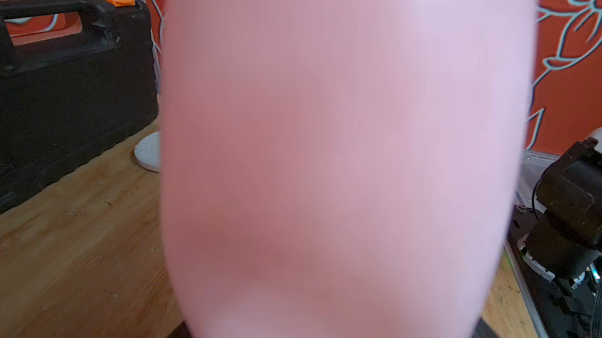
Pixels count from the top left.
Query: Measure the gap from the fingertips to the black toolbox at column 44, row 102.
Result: 41.2 cm
